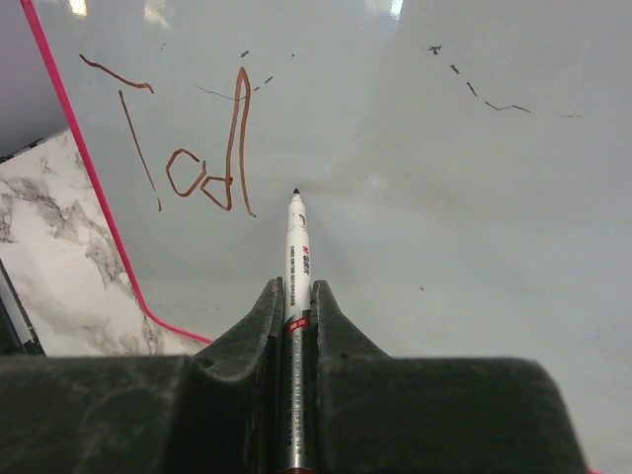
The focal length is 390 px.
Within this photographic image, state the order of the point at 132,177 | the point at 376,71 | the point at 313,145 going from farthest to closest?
1. the point at 132,177
2. the point at 313,145
3. the point at 376,71

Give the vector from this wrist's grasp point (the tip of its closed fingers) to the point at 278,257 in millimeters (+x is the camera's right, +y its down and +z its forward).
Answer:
(-18, -9, 81)

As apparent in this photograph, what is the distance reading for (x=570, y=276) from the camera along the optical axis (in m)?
0.176

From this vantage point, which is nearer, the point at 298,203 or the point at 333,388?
the point at 333,388

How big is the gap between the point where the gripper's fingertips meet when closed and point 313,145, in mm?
67

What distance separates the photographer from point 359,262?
21.2 cm

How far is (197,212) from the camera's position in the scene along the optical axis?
228mm

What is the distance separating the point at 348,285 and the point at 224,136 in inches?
4.22

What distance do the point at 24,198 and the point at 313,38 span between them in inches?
16.85

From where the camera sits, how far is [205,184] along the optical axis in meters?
0.211

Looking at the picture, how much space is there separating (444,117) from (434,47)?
2.5 centimetres

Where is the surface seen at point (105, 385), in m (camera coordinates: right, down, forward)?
(-0.018, 0.013, 0.033)

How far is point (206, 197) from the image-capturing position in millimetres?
217

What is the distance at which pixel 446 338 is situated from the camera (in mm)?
230

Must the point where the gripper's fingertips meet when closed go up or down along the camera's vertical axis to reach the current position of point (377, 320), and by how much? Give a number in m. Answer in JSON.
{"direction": "down", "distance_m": 0.030}

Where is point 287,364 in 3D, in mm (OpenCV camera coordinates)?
(-9, 34, 105)

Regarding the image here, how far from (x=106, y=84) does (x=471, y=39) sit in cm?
16.7

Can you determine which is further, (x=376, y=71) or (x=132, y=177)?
(x=132, y=177)

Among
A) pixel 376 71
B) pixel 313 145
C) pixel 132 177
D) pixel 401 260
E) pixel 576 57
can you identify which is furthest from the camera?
pixel 132 177

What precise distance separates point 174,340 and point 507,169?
1.005ft

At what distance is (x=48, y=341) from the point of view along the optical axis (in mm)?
349

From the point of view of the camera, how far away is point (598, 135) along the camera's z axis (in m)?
0.135

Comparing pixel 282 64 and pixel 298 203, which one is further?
pixel 298 203

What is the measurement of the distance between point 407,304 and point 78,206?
0.374m

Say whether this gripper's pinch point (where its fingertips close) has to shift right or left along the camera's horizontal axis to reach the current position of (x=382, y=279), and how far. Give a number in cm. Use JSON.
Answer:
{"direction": "right", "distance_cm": 4.1}

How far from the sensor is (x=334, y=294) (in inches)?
9.31

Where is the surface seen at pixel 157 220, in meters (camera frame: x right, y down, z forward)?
(-0.102, -0.012, 0.244)
